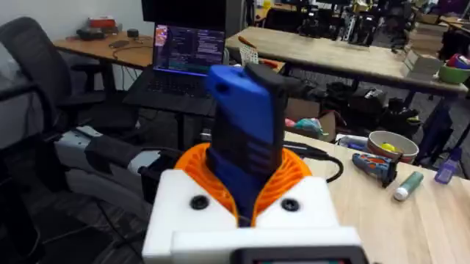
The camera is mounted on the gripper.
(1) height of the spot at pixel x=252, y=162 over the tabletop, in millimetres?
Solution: It's 372 millimetres up.
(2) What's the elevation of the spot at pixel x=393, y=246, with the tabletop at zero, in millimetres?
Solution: It's 0 millimetres up.
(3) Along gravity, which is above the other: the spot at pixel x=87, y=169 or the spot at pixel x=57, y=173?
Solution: The spot at pixel x=87, y=169 is higher.
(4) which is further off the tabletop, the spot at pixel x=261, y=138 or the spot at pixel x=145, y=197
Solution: The spot at pixel x=261, y=138 is higher.
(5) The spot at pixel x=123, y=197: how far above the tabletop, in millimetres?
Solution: It's 119 millimetres up.
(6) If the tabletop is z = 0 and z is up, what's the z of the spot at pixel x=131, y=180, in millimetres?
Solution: Its height is 163 millimetres.
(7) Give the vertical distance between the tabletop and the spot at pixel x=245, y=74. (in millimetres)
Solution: It's 410 millimetres up.
